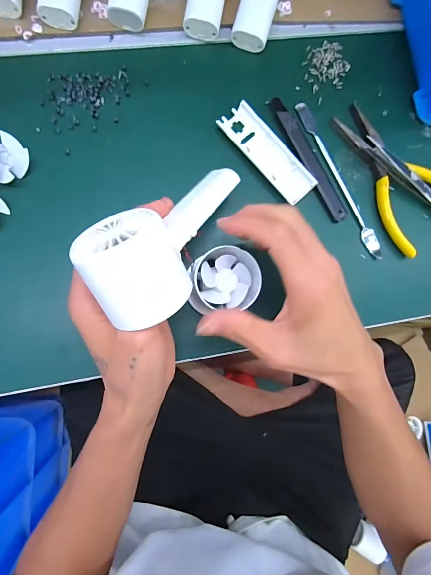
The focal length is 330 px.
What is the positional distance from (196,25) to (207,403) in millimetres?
473

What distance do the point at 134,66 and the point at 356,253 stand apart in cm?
27.3

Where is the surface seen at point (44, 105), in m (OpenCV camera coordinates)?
(-0.153, -0.163, 0.293)

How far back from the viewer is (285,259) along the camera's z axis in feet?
0.679

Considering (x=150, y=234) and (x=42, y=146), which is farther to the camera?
(x=42, y=146)

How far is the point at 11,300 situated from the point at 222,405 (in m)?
0.336

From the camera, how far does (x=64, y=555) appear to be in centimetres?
25.8

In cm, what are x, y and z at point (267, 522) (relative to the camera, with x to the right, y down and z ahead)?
(6.3, 28.3, 39.5)

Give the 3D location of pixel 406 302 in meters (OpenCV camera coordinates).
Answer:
(0.188, 0.014, 0.323)

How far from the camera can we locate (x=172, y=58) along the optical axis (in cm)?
31.3

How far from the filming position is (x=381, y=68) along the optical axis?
0.340 meters

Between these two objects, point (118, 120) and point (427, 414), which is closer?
point (118, 120)

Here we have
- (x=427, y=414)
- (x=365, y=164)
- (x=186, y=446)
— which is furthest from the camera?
(x=427, y=414)

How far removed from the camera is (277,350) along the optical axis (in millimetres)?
223

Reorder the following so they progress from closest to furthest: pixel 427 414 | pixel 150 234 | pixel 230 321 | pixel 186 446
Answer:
pixel 150 234 < pixel 230 321 < pixel 186 446 < pixel 427 414

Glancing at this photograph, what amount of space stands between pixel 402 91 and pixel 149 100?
256 millimetres

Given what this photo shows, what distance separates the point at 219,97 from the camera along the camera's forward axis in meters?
0.313

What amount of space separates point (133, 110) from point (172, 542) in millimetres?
392

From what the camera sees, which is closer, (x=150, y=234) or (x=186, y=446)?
(x=150, y=234)

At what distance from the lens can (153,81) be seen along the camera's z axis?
0.307m

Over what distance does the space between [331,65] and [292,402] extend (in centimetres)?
46.6

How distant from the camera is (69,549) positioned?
0.258m

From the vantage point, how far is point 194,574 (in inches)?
10.52
